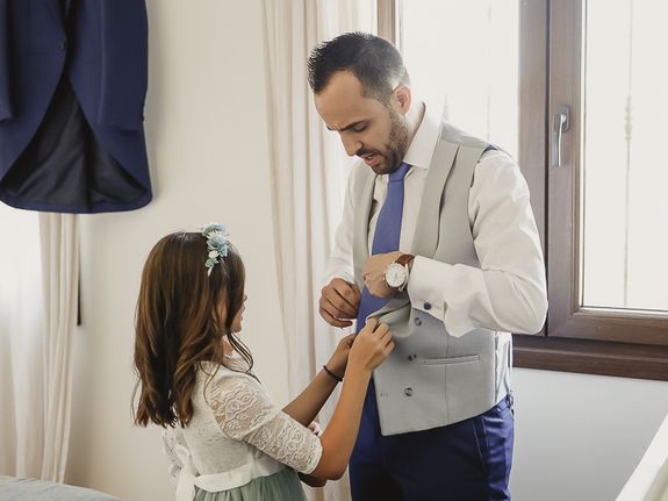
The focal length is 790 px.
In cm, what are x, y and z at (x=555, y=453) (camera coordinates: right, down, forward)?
(57, 52, 202)

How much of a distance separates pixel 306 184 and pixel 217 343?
777 mm

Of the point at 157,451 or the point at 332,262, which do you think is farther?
the point at 157,451

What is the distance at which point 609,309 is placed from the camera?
201 centimetres

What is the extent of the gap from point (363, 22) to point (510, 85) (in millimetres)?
416

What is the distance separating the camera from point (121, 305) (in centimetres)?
268

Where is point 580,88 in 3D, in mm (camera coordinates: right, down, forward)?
(606, -397, 1961)

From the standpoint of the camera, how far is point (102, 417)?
9.04ft

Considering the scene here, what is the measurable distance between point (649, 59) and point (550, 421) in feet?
3.04

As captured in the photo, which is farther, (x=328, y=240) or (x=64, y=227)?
(x=64, y=227)

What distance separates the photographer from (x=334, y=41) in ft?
5.12

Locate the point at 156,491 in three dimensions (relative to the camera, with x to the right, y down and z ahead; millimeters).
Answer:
(-600, 812, 2656)

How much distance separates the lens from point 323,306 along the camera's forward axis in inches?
67.6

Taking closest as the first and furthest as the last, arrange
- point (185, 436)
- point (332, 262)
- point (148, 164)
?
point (185, 436), point (332, 262), point (148, 164)

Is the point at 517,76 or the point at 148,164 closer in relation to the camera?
the point at 517,76

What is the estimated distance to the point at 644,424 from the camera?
6.30 feet

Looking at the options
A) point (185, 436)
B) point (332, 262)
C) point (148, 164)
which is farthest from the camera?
point (148, 164)

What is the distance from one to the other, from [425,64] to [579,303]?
0.75 metres

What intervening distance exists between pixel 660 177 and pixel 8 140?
1940 mm

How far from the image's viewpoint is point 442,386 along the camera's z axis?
1530 millimetres

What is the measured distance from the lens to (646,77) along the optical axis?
76.6 inches

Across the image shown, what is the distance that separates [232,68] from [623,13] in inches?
43.3

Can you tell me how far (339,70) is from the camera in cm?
152
